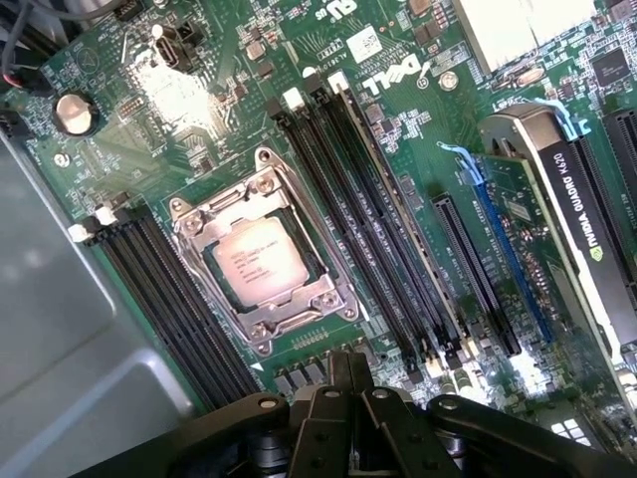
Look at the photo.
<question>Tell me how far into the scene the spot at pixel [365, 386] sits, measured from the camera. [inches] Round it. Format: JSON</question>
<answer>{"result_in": 5}</answer>
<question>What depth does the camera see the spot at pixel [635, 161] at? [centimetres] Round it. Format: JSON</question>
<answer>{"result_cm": 17}</answer>
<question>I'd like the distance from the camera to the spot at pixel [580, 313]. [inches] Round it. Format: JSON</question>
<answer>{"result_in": 5}</answer>
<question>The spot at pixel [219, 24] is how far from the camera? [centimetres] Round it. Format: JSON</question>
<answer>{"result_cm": 18}</answer>
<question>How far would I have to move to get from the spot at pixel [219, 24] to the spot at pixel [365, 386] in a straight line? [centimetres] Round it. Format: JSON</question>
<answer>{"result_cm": 17}</answer>
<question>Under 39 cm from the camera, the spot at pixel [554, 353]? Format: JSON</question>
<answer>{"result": true}</answer>
